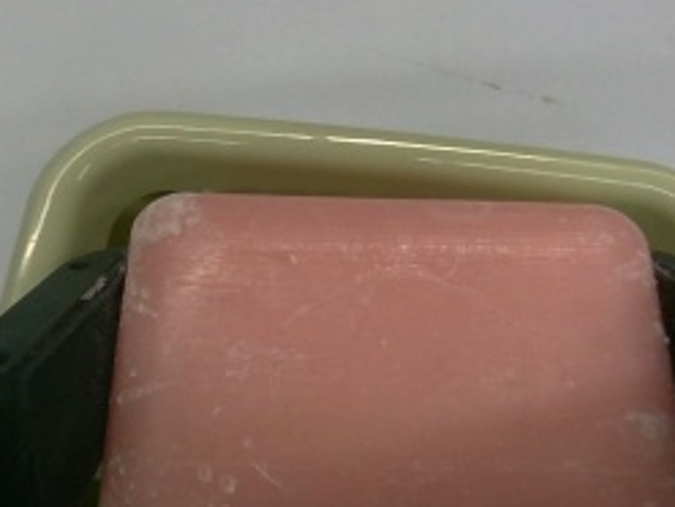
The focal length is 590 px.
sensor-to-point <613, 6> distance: 152 mm.
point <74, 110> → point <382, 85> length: 71 mm.
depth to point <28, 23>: 137 mm.
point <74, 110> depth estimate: 131 mm.
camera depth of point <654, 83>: 145 mm.
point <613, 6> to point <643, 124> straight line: 34 mm.
